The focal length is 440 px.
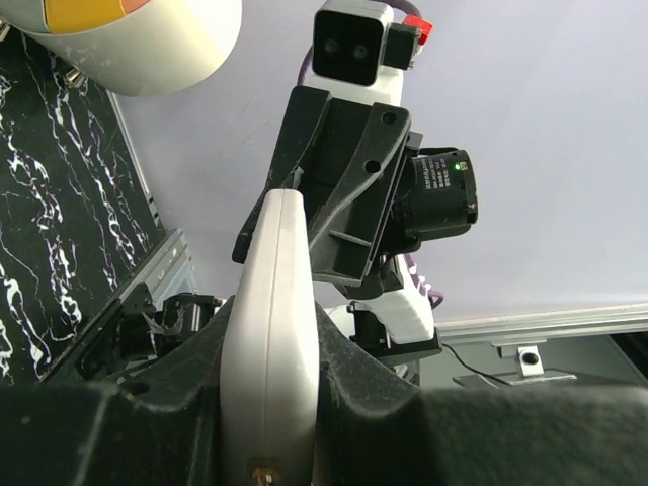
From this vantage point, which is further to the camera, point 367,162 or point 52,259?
point 52,259

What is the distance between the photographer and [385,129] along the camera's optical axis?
9.37 inches

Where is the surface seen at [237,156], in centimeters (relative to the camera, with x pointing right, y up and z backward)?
(-15.5, 15.4, -77.0)

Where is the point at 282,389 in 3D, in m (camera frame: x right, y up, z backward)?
(-0.007, -0.024, -0.070)

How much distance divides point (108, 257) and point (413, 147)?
504 millimetres

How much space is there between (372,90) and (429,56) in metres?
0.47

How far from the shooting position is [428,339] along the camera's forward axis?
56.2cm

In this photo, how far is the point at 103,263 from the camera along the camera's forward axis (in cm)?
58.8

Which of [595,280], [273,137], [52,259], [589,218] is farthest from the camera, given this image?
[595,280]

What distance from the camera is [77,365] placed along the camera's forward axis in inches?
19.71

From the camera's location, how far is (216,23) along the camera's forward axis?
48.2 cm

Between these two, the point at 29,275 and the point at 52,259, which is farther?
the point at 52,259

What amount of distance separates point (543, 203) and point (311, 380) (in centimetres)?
81.8

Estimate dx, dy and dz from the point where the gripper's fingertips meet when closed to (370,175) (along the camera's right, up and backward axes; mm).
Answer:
(40, 53, -77)

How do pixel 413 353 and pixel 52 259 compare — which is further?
pixel 413 353

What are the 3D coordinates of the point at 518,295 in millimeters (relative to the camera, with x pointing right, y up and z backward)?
(376, -102, -888)

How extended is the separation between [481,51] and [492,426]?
74.2 centimetres

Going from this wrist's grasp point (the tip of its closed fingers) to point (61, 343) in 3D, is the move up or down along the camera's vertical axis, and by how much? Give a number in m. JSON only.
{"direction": "down", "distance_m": 0.100}

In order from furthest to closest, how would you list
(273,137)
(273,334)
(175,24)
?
(273,137) > (175,24) > (273,334)

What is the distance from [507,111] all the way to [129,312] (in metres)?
0.66

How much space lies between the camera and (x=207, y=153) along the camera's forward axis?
76.9 centimetres

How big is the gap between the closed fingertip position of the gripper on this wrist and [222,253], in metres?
0.74

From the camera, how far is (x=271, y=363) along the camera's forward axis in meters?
0.07

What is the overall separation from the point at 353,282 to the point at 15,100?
46.5 centimetres

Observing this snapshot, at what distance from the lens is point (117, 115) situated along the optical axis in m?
0.70

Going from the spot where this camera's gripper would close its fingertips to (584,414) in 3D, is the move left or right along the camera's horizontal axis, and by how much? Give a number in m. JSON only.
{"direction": "right", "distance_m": 0.037}

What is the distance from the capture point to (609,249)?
832 mm
